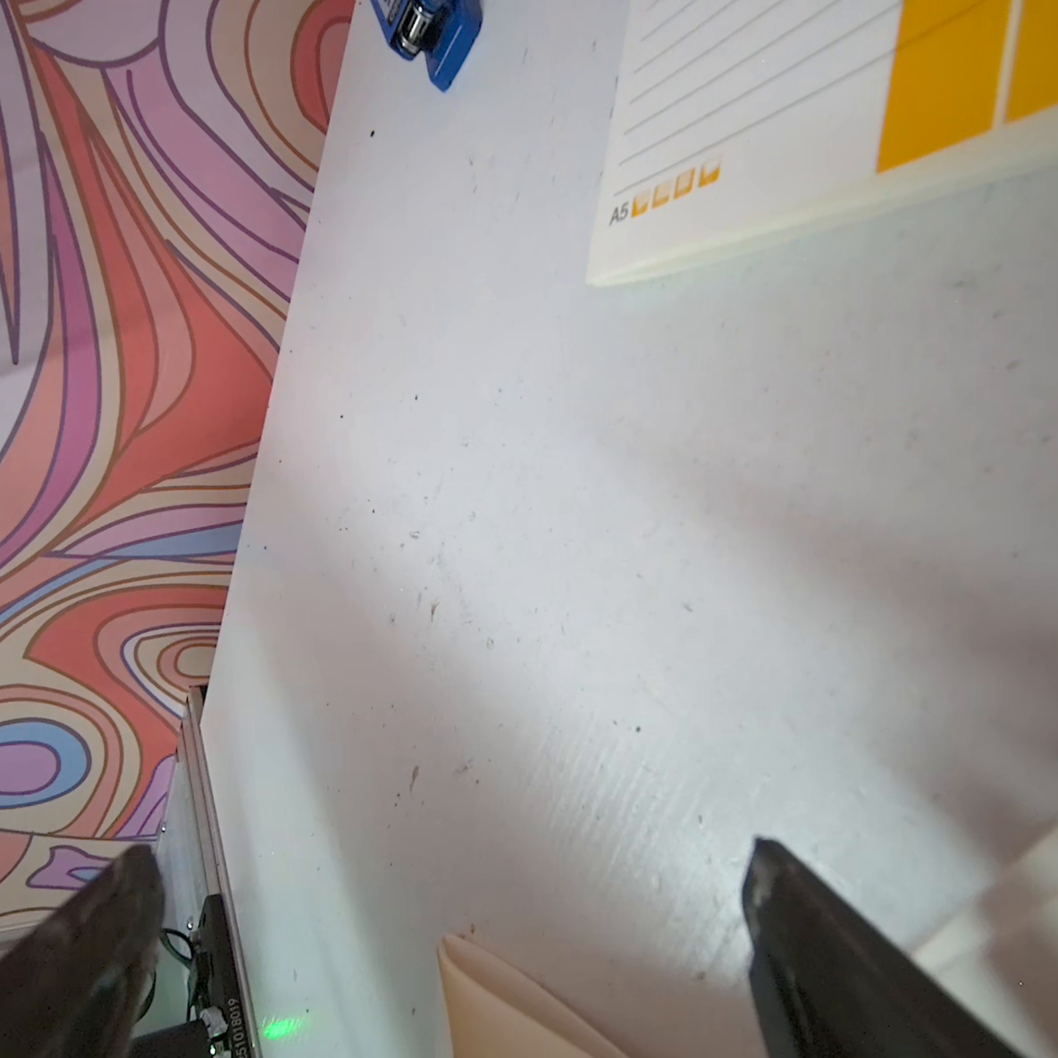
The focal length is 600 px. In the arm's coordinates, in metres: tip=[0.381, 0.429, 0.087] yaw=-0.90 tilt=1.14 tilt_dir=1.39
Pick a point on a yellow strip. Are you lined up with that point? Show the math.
Yellow strip: at (941, 42)
Spot straight below the gripper: (721, 837)
Gap right in the picture ~ 0.070 m
Gap up in the picture ~ 0.136 m
Picture right, in the arm's axes = (cos(yaw), sin(yaw)) = (cos(-0.90), sin(-0.90)) = (0.622, -0.783)
Picture up, in the arm's axes = (-sin(yaw), cos(yaw)) = (0.783, 0.622)
Move = gap right * picture right + gap up * picture up = 0.070 * (0.622, -0.783) + 0.136 * (0.783, 0.622) = (0.150, 0.030) m
Goal = tip + move = (0.381, 0.429) + (0.150, 0.030) = (0.531, 0.459) m
Length of the move = sqrt(0.150**2 + 0.030**2) = 0.153 m
Lined up (within 0.02 m)? 0.153 >= 0.02, so no
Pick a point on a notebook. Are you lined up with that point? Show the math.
Notebook: at (798, 117)
Spot straight below the gripper: (721, 837)
Gap right in the picture ~ 0.045 m
Gap up in the picture ~ 0.145 m
Picture right, in the arm's axes = (cos(yaw), sin(yaw)) = (cos(-0.90), sin(-0.90)) = (0.622, -0.783)
Picture up, in the arm's axes = (-sin(yaw), cos(yaw)) = (0.783, 0.622)
Move = gap right * picture right + gap up * picture up = 0.045 * (0.622, -0.783) + 0.145 * (0.783, 0.622) = (0.142, 0.055) m
Goal = tip + move = (0.381, 0.429) + (0.142, 0.055) = (0.523, 0.484) m
Length of the move = sqrt(0.142**2 + 0.055**2) = 0.152 m
Lined up (within 0.02 m)? 0.152 >= 0.02, so no
